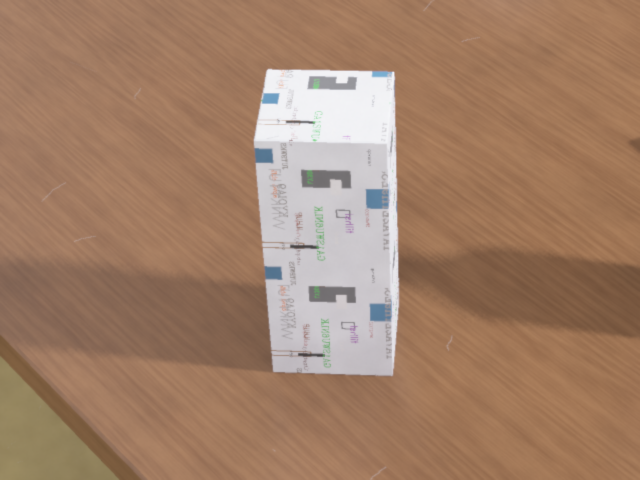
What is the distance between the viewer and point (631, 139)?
1342 millimetres

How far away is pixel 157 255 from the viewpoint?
4.159 ft

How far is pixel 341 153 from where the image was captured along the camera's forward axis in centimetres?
105.3

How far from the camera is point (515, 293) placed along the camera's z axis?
4.013 ft

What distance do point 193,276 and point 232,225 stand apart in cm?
5.8

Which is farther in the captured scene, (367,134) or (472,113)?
(472,113)

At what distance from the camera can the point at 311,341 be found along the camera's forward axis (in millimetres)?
1155

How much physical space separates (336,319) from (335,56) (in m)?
0.354

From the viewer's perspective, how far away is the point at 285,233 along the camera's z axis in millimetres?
1097

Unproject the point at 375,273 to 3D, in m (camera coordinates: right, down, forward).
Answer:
(0.034, 0.020, 1.112)

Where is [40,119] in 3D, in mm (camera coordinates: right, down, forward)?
(-212, -92, 1391)

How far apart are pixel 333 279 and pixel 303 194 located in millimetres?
69

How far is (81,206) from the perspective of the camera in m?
1.311

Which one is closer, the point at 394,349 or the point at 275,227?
the point at 275,227

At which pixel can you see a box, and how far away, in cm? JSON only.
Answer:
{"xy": [329, 219], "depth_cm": 108.7}

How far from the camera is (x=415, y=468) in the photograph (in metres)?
1.110

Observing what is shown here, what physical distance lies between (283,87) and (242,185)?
0.790 feet

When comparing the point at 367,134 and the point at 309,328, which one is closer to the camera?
the point at 367,134
